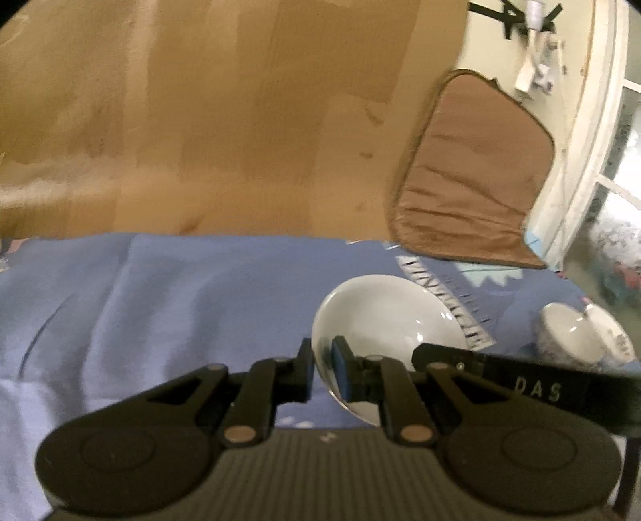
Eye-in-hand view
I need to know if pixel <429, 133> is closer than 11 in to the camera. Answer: Nope.
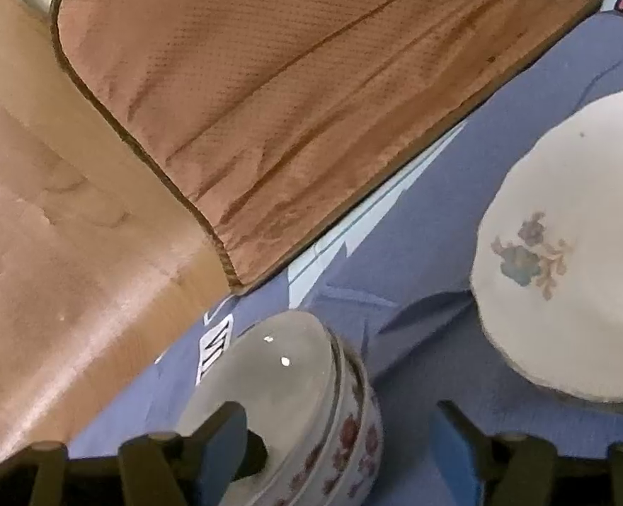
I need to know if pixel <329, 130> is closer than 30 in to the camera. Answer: Yep.
